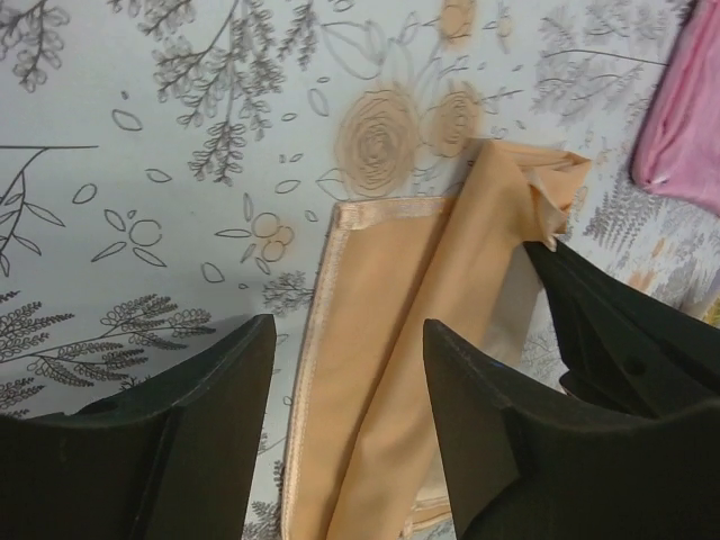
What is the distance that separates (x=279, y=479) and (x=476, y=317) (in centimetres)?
12.2

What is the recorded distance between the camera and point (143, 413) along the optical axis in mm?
69

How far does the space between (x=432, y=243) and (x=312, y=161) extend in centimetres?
7.8

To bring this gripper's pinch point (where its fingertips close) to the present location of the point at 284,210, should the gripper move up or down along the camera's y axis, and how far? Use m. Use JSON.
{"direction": "up", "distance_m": 0.039}

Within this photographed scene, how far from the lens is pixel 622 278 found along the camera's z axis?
1.275 ft

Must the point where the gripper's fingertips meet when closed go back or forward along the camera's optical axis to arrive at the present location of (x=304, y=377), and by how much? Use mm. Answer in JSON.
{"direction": "forward", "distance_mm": 31}

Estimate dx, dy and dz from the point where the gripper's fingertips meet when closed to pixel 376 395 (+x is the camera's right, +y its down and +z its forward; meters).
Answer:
(0.014, 0.040, 0.063)

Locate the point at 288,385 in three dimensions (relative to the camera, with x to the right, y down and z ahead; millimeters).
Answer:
(-25, 45, 177)

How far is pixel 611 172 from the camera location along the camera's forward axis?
29.2 cm

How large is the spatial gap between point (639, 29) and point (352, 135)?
0.679 feet

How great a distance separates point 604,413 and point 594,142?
0.778ft

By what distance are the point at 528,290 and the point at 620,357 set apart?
69 millimetres

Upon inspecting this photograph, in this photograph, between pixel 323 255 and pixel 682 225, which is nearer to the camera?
pixel 323 255

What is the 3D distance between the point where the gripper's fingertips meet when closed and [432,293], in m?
0.061

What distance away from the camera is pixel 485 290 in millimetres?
221

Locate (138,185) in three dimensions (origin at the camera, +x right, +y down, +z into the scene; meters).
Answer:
(-0.055, -0.023, 0.115)

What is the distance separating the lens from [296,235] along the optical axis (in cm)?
15.2

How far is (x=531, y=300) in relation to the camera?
263mm

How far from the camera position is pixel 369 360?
0.666 ft

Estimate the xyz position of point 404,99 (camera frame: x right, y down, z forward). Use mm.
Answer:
(19, -63, 159)

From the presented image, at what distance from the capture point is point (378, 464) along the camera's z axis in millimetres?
218

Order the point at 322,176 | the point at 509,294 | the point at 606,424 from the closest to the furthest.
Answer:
the point at 606,424
the point at 322,176
the point at 509,294

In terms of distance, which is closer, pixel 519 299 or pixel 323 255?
pixel 323 255

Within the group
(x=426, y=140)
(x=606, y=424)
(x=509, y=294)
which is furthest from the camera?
(x=509, y=294)

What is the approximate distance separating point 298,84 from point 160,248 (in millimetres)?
63

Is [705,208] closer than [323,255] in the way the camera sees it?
No

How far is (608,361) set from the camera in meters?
0.224
